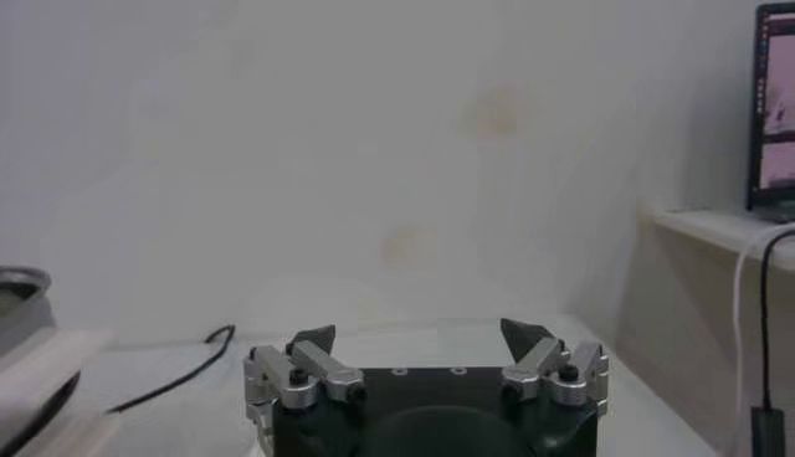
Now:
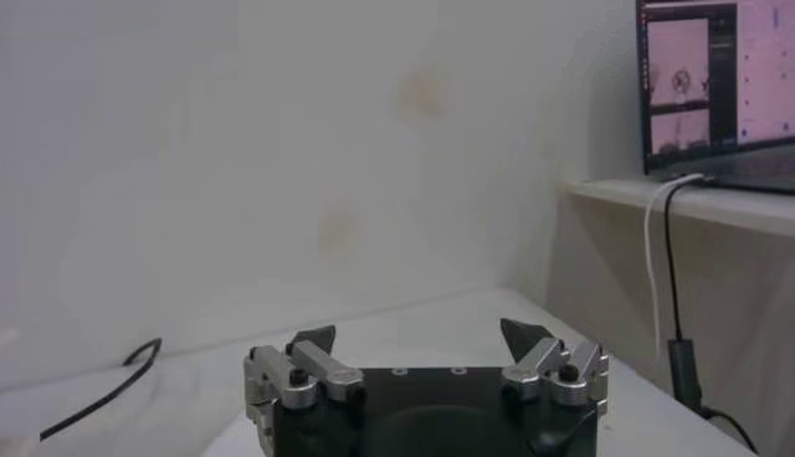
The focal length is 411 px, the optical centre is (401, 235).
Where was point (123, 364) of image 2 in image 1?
[205, 341]
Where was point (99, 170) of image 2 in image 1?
[198, 172]
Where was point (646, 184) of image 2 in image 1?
[746, 223]
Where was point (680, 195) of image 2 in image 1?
[784, 244]
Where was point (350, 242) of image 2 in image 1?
[414, 254]
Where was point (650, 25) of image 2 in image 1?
[772, 40]
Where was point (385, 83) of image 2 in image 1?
[461, 100]
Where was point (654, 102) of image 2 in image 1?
[768, 129]
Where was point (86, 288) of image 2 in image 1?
[180, 273]
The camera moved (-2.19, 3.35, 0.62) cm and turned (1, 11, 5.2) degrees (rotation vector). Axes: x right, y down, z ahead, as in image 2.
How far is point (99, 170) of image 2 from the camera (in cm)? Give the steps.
Match in image 1: (198, 172)
Lens distortion: small
Without the rotation = (198, 172) rotated by (-1, -11, -5.2) degrees = (83, 197)
Parallax in y = 197 - 170 = 27 px
Pixels from centre = 197 - 235 = -38 px
Depth = (focal length × move down - pixels from centre × move ahead) / parallax = (411 × 3.35 - (-38) × 0.62) / 27 = (1376.85 - (-23.56)) / 27 = 1400.41 / 27 = 51.9 cm
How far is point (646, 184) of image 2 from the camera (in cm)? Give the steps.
Match in image 1: (746, 223)
Lens distortion: small
Without the rotation = (746, 223) rotated by (-1, -11, -5.2) degrees = (627, 207)
Parallax in y = 207 - 184 = 23 px
Pixels from centre = 207 - 235 = -28 px
Depth = (focal length × move down - pixels from centre × move ahead) / parallax = (411 × 3.35 - (-28) × 0.62) / 23 = (1376.85 - (-17.36)) / 23 = 1394.21 / 23 = 60.6 cm
